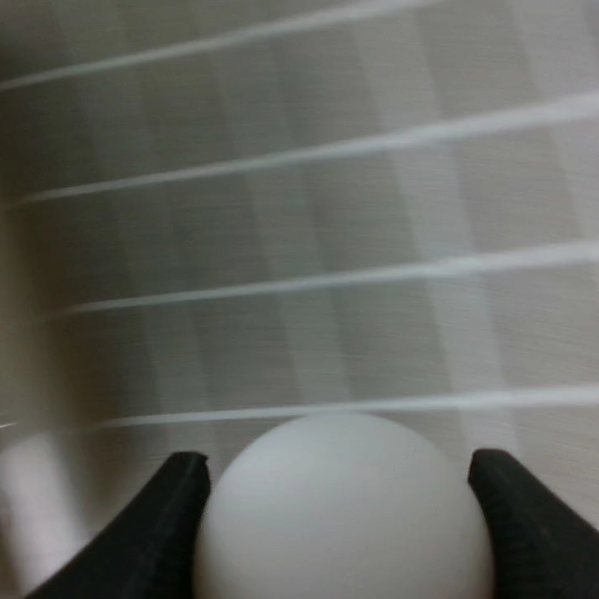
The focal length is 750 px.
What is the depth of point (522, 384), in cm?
22.5
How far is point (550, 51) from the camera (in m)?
0.221
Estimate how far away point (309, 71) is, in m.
0.239
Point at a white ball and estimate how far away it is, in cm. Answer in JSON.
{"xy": [342, 514], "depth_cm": 9.9}
